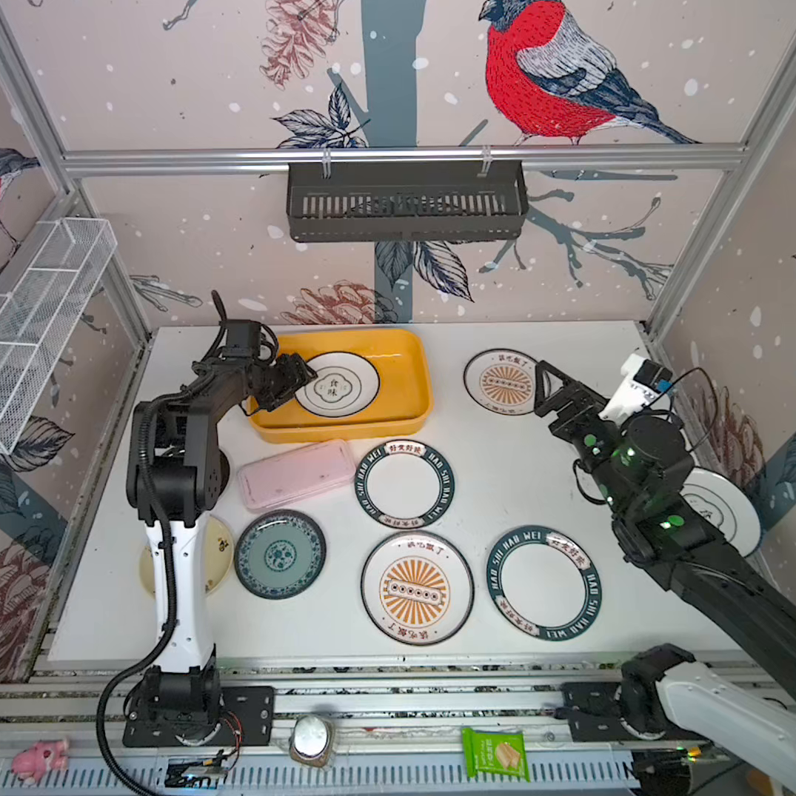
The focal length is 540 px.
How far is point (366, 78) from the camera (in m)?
0.877
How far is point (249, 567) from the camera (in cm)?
87.8
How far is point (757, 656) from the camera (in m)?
0.539
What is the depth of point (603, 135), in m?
0.939
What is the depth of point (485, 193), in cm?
95.6
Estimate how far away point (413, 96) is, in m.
0.898
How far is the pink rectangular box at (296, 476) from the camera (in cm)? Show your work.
Actual size ≈ 20.7 cm
Edge pixels: (240, 496), (352, 455)
Size in pixels = √((352 − 240)² + (496 − 455)²) = 119 px
Distance = focal length × actual size / size in pixels = 540 × 20.7 / 119 = 93.9 cm
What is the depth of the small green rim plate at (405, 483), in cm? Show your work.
Actual size ≈ 18.1 cm
Edge pixels: (355, 483), (455, 483)
Size in pixels = 455 − 355 = 100 px
Distance = focal length × actual size / size in pixels = 540 × 18.1 / 100 = 97.7 cm
